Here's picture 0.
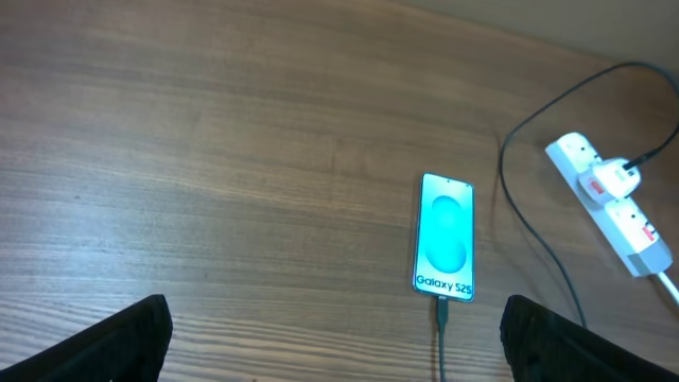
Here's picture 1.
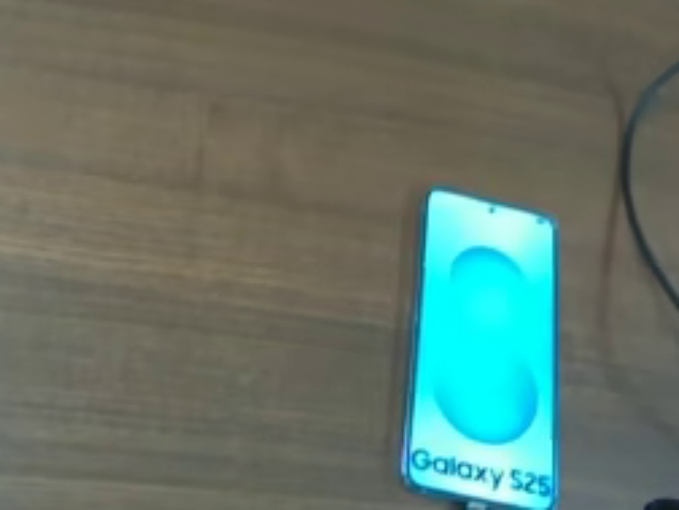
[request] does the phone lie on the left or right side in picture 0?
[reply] right
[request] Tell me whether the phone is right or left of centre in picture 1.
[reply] right
